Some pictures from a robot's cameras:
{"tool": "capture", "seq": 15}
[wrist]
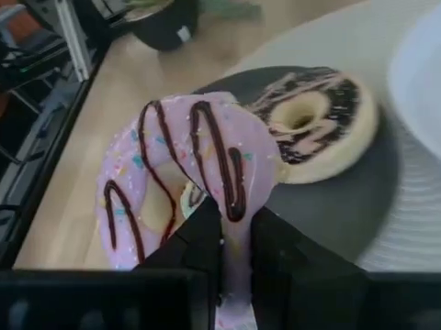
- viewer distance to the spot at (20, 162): 89.1 inches.
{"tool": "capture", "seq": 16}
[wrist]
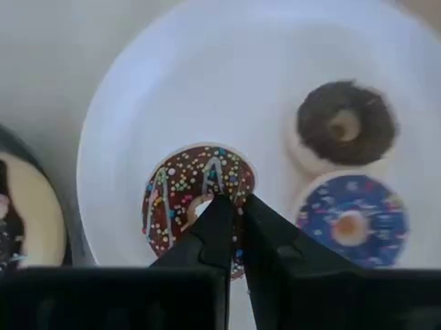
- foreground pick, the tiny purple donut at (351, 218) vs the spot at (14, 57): The tiny purple donut at (351, 218).
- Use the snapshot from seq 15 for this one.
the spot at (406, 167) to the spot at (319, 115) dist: 2.3 inches.
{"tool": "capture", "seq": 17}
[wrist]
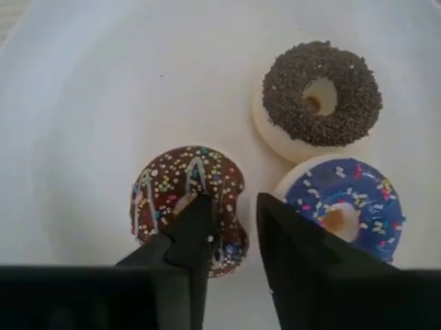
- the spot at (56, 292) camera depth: 1.3 inches.
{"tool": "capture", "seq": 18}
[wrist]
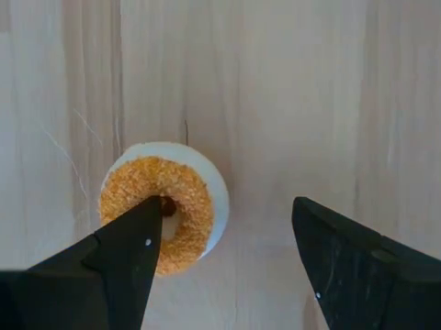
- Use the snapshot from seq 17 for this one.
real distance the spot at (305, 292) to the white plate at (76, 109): 4.1 inches.
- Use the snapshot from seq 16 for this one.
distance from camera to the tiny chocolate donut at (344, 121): 5.7 inches.
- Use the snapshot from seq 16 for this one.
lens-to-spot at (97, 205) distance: 5.4 inches.
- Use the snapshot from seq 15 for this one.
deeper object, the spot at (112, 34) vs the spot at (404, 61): The spot at (112, 34).
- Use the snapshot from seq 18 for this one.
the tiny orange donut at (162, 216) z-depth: 3.9 inches.
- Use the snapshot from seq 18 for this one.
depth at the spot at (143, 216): 3.3 inches.
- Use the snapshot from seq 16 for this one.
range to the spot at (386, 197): 5.2 inches.
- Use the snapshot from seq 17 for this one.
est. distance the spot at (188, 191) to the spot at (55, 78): 2.8 inches.
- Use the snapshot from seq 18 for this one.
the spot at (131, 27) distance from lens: 4.5 inches.
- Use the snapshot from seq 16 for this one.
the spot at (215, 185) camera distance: 3.9 inches.
